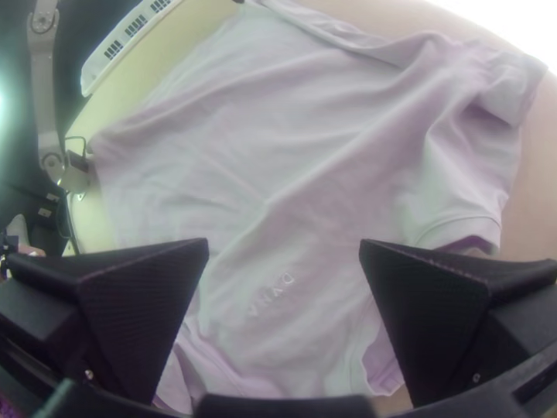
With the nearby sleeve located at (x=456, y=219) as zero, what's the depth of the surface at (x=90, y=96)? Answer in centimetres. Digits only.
39.7

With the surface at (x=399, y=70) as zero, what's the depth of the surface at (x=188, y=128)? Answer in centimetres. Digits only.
9.3

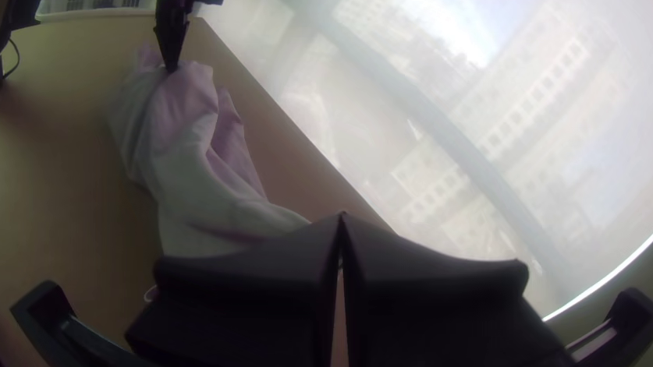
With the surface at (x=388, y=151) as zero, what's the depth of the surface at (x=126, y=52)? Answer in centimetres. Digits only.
-29.3

